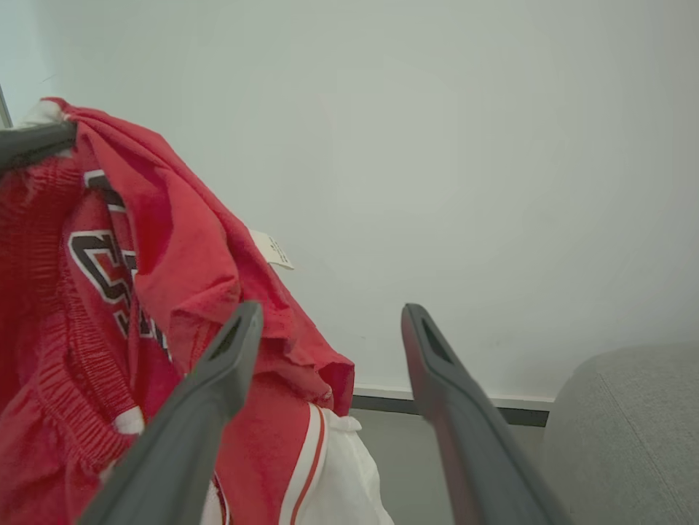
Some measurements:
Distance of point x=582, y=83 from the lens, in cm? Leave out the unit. 55.0
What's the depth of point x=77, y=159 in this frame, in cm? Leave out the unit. 16.2
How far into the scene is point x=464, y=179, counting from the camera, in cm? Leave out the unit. 63.3
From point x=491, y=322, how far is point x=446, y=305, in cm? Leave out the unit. 9.1
